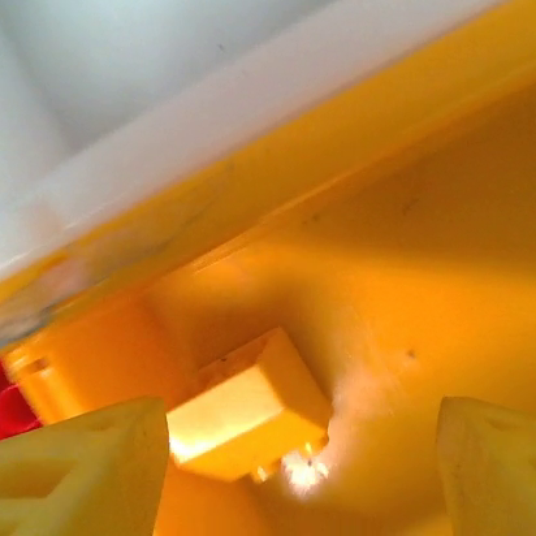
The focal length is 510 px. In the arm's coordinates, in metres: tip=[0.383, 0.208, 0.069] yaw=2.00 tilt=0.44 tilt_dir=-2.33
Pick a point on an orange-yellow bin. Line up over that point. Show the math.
Orange-yellow bin: at (508, 236)
Going straight down, the gripper lands at: (333, 343)
Gap right in the picture ≈ 0.047 m
Gap up in the picture ≈ 0.031 m
Picture right, in the arm's axes = (cos(yaw), sin(yaw)) = (cos(2.00), sin(2.00)) = (-0.416, 0.909)
Picture up, in the arm's axes = (-sin(yaw), cos(yaw)) = (-0.909, -0.416)
Move = gap right × picture right + gap up × picture up = 0.047 × (-0.416, 0.909) + 0.031 × (-0.909, -0.416) = (-0.048, 0.030) m
New position = tip + move = (0.383, 0.208) + (-0.048, 0.030) = (0.335, 0.238) m
Length of the move = √((-0.048)² + 0.030²) = 0.057 m
Lined up before the move (within 0.02 m)? 0.057 ≥ 0.02, so no
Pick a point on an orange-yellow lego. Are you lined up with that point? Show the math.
Orange-yellow lego: at (251, 407)
Going straight down, the gripper lands at: (333, 343)
Gap right in the picture ≈ -0.017 m
Gap up in the picture ≈ -0.008 m
Picture right, in the arm's axes = (cos(yaw), sin(yaw)) = (cos(2.00), sin(2.00)) = (-0.416, 0.909)
Picture up, in the arm's axes = (-sin(yaw), cos(yaw)) = (-0.909, -0.416)
Move = gap right × picture right + gap up × picture up = -0.017 × (-0.416, 0.909) + (-0.008) × (-0.909, -0.416) = (0.014, -0.012) m
New position = tip + move = (0.383, 0.208) + (0.014, -0.012) = (0.397, 0.196) m
Length of the move = √(0.014² + (-0.012)²) = 0.018 m
Lined up (within 0.02 m)? 0.018 < 0.02, so yes
